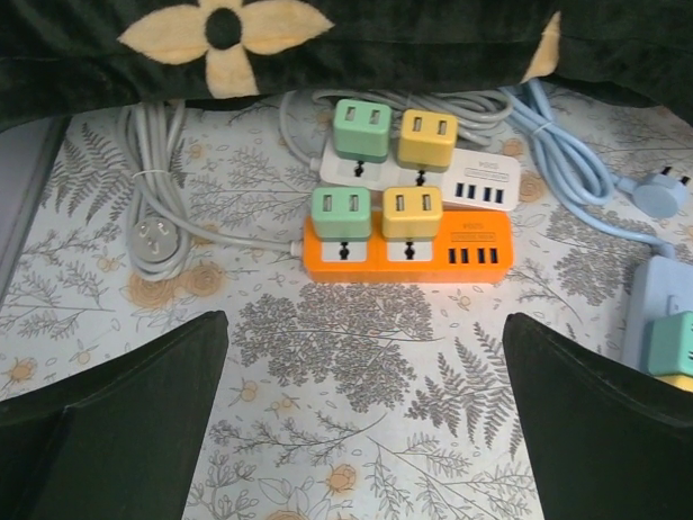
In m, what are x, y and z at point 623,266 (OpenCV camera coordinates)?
(0.225, 0.005, 0.377)

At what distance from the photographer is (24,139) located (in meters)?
0.44

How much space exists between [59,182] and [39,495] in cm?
43.3

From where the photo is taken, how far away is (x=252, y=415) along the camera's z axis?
362mm

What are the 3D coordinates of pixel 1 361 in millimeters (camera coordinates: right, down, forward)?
(-268, 79, 389)

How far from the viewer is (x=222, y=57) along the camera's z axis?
347mm

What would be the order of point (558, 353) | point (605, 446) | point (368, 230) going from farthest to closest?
point (368, 230) > point (558, 353) > point (605, 446)

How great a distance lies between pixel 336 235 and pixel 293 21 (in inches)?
5.86

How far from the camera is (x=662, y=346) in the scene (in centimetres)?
30.2

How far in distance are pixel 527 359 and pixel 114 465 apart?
3.87 inches

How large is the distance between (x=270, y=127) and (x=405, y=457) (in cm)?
29.9

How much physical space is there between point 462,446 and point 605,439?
28.4 centimetres

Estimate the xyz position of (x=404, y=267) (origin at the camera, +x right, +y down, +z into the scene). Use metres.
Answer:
(0.044, 0.005, 0.359)

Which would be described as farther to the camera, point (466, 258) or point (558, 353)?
point (466, 258)

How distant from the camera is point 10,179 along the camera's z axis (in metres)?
0.43

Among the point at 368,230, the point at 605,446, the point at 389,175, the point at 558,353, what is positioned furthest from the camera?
the point at 389,175

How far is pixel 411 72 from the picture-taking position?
1.162ft

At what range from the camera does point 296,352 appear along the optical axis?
0.37 m

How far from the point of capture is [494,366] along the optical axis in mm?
361

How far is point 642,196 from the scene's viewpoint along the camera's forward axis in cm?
37.9

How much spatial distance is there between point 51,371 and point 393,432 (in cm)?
26.7

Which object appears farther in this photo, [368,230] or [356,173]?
[356,173]

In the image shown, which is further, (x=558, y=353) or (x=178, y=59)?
(x=178, y=59)
